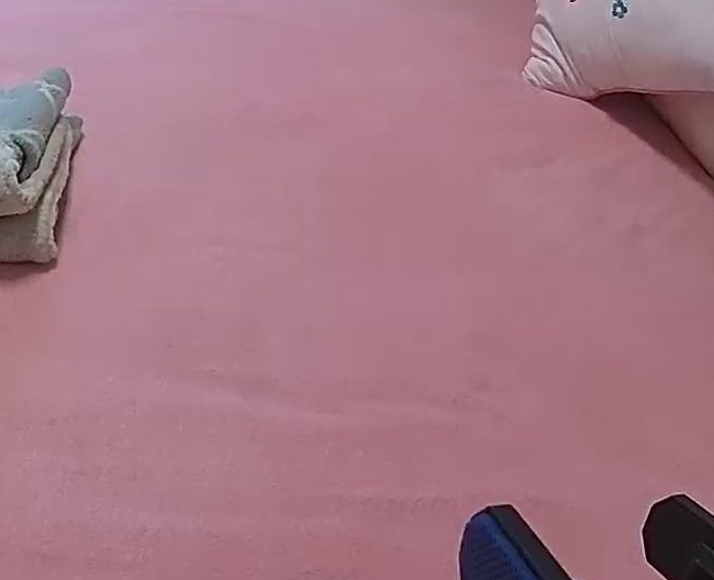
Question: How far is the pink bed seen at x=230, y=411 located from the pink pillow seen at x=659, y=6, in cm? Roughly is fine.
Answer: approximately 81 cm

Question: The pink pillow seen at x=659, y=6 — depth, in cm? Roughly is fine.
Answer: approximately 83 cm

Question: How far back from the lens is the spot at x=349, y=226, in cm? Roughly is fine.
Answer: approximately 61 cm

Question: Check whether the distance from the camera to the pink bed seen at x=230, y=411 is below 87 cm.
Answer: yes

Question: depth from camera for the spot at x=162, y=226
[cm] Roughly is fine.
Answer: approximately 54 cm

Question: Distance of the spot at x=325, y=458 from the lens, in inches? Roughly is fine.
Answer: approximately 16 in

